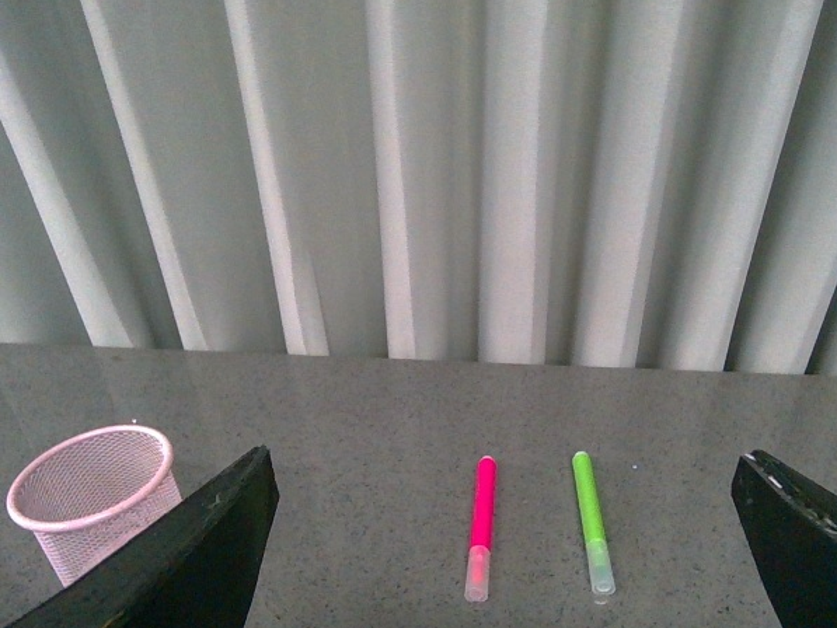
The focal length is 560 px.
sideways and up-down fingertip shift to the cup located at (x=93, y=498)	9.9 in to the left, 8.4 in down
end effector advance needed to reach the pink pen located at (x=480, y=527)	8.5 in
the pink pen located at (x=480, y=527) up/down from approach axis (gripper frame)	10.3 in down
